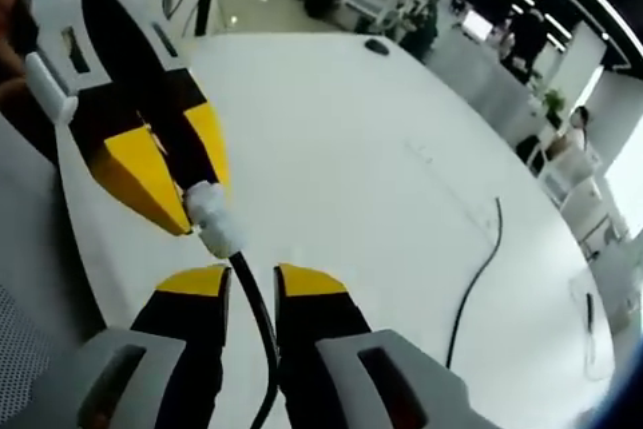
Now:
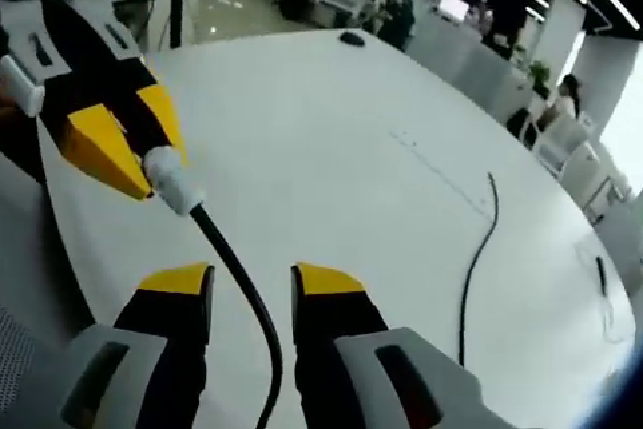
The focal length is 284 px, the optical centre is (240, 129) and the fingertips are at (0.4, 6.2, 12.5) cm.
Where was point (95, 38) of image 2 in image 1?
[141, 39]
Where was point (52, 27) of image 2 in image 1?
[92, 22]
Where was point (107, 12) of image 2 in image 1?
[156, 8]
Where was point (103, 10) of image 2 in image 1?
[152, 5]
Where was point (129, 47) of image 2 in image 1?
[177, 54]
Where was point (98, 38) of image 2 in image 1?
[144, 40]
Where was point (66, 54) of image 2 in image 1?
[106, 58]
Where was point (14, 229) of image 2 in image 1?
[22, 208]
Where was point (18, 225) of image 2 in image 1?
[27, 204]
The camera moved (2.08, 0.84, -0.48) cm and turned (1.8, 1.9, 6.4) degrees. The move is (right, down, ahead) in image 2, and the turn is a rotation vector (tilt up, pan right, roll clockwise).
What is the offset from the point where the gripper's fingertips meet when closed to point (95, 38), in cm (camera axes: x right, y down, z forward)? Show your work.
Same point in image 1: (141, 39)
Lens distortion: too large to triangulate
Depth by eye ≈ 14.4 cm
Right of the camera ≈ -8.5 cm
Down from the camera ≈ -5.3 cm
From the fingertips = (right, down, depth) - fingertips = (-8.5, -5.3, 14.4) - (0.4, 6.2, 12.5) = (-8.9, -11.5, 1.9) cm
Between the fingers? no
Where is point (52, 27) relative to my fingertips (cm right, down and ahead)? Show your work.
Same point in image 1: (92, 22)
Lens distortion: too large to triangulate
Depth by eye ≈ 13.7 cm
Right of the camera ≈ -11.5 cm
Down from the camera ≈ -6.2 cm
From the fingertips = (right, down, depth) - fingertips = (-11.5, -6.2, 13.7) - (0.4, 6.2, 12.5) = (-11.9, -12.4, 1.2) cm
Between the fingers? no
